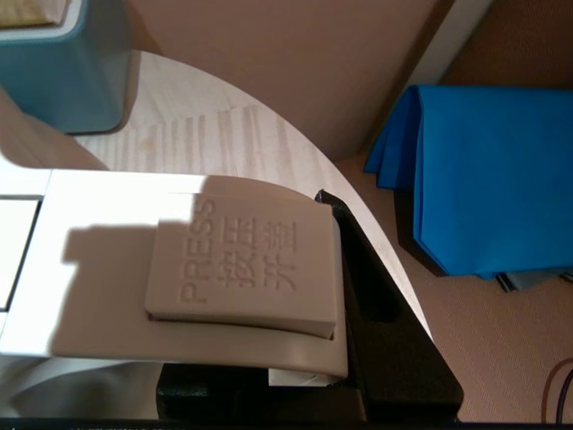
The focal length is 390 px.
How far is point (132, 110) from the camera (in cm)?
30.3
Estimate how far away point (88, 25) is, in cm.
22.1
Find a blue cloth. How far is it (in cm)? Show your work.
Pixel: (496, 153)
Edges: (485, 276), (490, 88)
Span in pixels = √((490 − 485)² + (276 − 88)²) = 188 px
Physical span ≈ 24.9 cm
Distance = focal length × physical span ÷ span in pixels = 390 × 24.9 ÷ 188 = 51.7 cm
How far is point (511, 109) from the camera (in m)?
0.497
